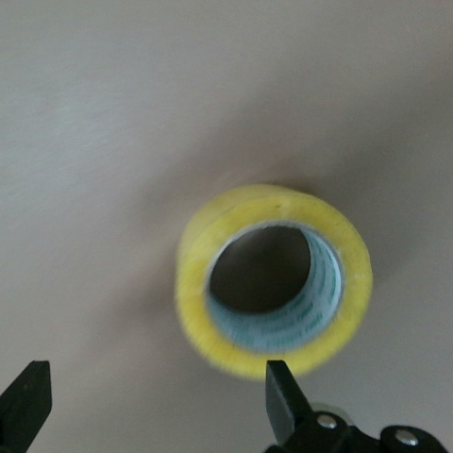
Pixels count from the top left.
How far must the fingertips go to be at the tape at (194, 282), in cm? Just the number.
4.6
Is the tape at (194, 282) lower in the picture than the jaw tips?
no
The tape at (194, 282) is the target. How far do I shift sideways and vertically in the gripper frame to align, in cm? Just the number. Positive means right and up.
(1.7, 3.4)
